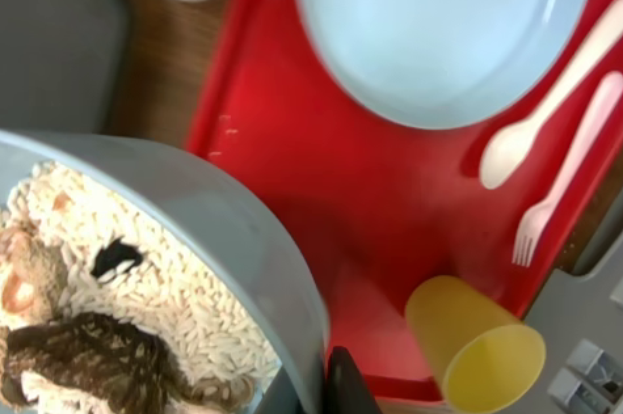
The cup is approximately 0.07 m in width.
